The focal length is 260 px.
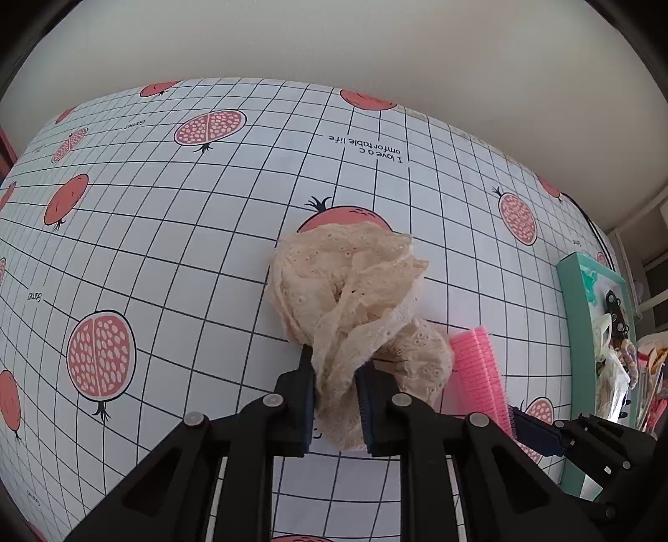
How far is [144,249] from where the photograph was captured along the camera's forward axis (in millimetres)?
137

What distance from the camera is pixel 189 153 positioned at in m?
0.172

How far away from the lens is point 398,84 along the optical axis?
27.4cm

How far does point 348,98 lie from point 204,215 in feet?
0.681

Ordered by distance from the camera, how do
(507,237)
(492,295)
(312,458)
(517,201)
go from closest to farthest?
(312,458) → (492,295) → (507,237) → (517,201)

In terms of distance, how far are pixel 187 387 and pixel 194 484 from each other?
8.6 centimetres

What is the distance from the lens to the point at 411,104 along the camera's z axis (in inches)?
11.79

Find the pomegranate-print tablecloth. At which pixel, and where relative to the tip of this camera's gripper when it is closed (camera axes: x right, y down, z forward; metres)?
(166, 233), offset (-0.112, -0.071, 0.014)

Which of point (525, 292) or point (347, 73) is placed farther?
point (347, 73)

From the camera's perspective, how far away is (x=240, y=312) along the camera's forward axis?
0.446ft

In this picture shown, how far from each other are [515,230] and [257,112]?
27.8 centimetres

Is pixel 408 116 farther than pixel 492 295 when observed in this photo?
Yes

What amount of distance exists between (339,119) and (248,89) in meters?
0.120

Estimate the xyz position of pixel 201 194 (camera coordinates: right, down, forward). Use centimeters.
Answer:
(-9.4, -6.7, 15.9)

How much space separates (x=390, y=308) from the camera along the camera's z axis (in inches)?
3.83

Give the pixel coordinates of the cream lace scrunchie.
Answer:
[355,308]

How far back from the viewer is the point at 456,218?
7.44 inches

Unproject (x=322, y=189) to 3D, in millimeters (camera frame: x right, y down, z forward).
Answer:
(-8, -70, 175)

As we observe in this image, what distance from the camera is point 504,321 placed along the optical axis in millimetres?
163
